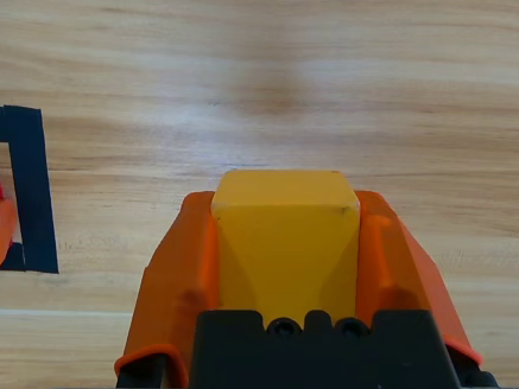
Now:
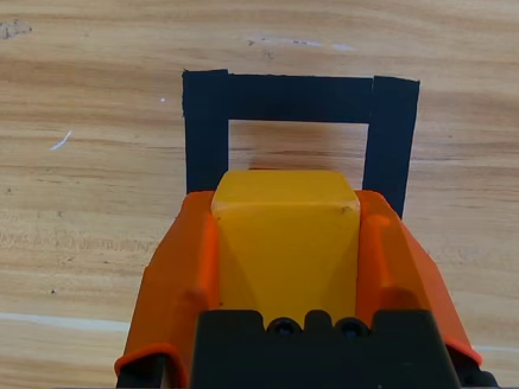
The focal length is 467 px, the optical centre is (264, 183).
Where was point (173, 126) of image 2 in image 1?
out of view
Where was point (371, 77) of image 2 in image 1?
[1, 106]
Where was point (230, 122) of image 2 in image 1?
out of view
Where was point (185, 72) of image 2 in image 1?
out of view
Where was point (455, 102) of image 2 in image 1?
[72, 125]
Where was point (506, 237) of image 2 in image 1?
[138, 229]
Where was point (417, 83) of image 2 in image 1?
[39, 111]
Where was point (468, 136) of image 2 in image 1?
[89, 152]
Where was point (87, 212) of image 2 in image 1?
out of view
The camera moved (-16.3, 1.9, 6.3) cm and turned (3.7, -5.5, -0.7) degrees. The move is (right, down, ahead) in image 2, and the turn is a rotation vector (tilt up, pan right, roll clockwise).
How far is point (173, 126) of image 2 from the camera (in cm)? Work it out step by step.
Match in image 1: out of view, so can't triangulate
Depth by eye: about 21.2 cm
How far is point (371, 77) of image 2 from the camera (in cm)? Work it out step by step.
Match in image 1: (1, 106)
Lens distortion: small
Without the rotation = (1, 106) rotated by (-3.7, 5.5, 0.7) degrees = (60, 137)
Disparity in x = 60 - 371 = -311 px
Pixels from centre = 60 - 264 = -204 px
Depth = (focal length * move right - pixels from centre * move ahead) / disparity = (467 * (-16.3) - (-204) * 6.3) / (-311) = (-7612.1 - (-1285.2)) / (-311) = -6326.9 / (-311) = 20.3 cm
